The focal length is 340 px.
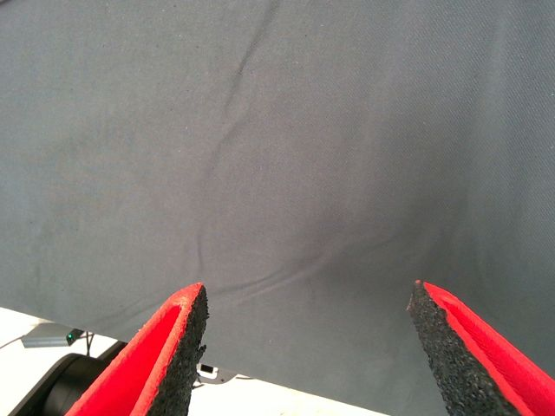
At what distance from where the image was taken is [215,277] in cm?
22.8

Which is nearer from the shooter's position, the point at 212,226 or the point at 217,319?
the point at 212,226

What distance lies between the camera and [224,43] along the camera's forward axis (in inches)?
7.16

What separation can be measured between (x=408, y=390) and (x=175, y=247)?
0.19 meters

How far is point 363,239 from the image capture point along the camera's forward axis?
20.7cm

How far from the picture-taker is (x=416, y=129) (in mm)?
183

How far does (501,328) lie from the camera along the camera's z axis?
0.21 m

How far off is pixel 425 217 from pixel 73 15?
0.23m

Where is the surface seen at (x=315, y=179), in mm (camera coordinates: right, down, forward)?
(21, -20, 199)

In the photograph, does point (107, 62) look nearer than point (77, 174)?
Yes

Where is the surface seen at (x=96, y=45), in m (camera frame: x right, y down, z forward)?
(-0.105, -0.097, 0.189)

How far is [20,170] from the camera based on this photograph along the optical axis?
22.0cm

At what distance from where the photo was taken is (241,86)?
0.19m

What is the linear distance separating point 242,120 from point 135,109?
65 millimetres

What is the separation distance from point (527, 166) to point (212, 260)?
19.5cm

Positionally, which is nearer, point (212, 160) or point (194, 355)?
point (194, 355)

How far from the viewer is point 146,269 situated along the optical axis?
0.763 ft
